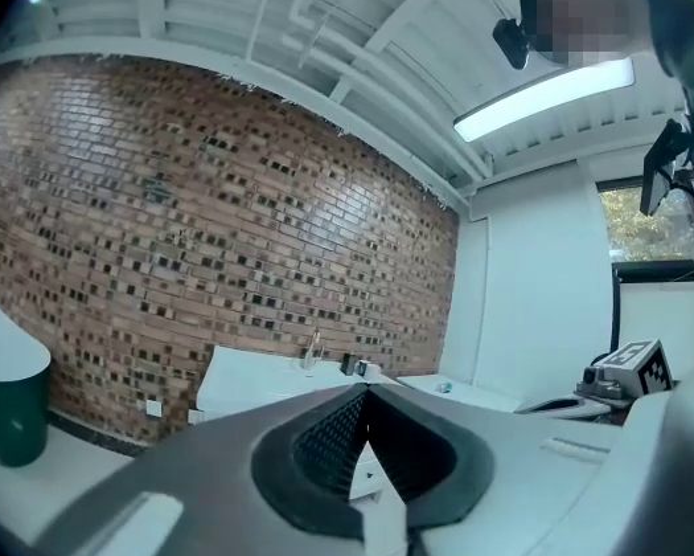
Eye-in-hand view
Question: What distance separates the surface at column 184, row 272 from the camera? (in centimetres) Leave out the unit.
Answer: 90.0

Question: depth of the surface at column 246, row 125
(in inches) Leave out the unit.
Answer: 41.4

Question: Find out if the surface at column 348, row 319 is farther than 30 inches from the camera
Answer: yep

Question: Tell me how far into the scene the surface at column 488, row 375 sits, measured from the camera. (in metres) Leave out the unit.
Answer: 1.298

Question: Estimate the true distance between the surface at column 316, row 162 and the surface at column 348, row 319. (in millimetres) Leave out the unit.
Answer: 1088

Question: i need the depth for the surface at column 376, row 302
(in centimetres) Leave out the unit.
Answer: 143.6

